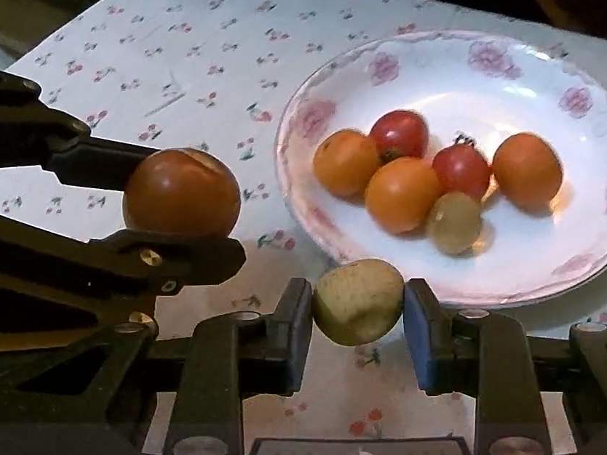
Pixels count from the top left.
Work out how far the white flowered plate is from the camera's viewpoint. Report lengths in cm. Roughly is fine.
The white flowered plate lies at roughly 31 cm from the camera.

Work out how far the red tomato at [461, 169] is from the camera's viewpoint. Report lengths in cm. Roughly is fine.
The red tomato at [461, 169] lies at roughly 25 cm from the camera.

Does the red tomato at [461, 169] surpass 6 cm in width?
no

